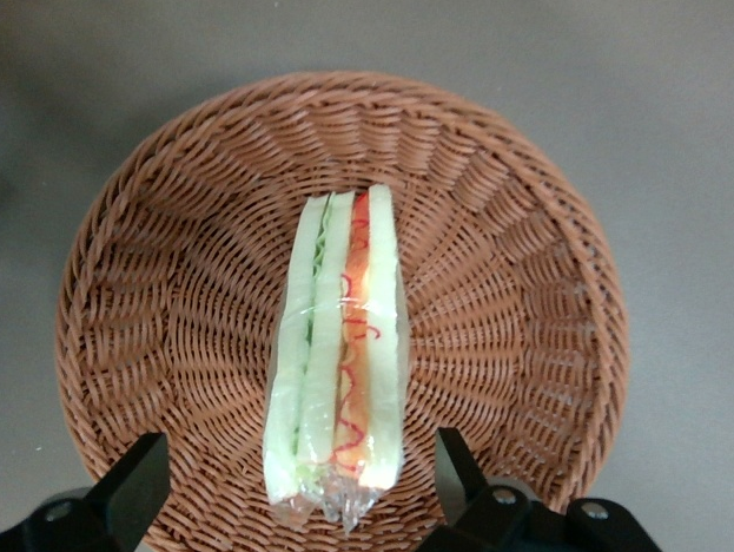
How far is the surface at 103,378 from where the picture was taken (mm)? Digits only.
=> 247
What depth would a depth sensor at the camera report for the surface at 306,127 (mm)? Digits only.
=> 230
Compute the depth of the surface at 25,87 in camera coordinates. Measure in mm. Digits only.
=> 265
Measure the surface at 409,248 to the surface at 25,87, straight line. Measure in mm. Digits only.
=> 240
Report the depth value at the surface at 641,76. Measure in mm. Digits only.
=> 260
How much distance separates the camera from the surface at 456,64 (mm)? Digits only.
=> 260
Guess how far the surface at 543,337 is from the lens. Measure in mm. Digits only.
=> 262
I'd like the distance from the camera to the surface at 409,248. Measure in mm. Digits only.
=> 261
